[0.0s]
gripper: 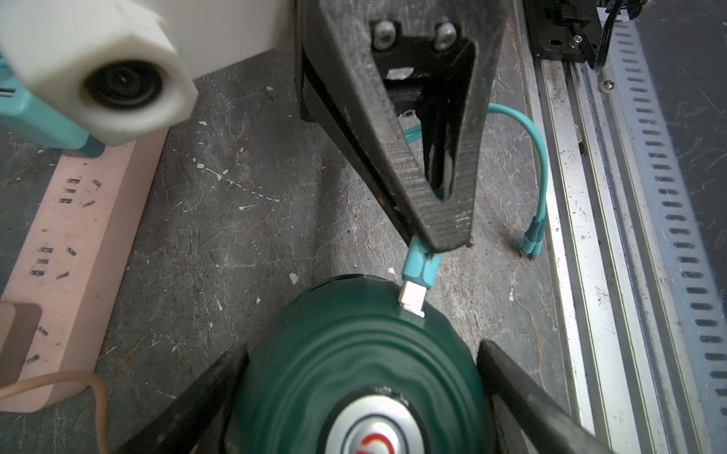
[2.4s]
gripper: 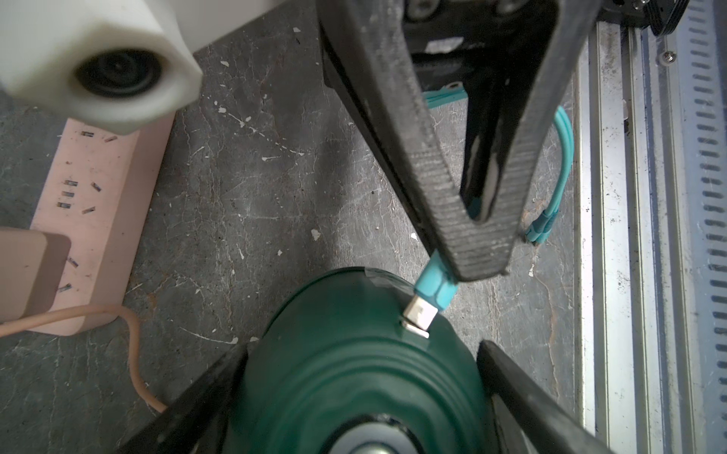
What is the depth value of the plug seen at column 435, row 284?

65 mm.

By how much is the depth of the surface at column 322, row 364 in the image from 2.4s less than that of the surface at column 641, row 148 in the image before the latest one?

162 mm.

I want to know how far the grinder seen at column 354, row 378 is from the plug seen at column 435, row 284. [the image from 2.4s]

30 mm.

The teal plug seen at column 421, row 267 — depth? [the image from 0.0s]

77 mm.

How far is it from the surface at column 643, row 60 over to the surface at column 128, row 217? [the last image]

419 mm.

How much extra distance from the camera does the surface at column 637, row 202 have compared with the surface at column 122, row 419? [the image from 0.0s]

58 mm.

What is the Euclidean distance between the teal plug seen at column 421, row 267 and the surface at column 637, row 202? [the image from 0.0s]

255 mm.

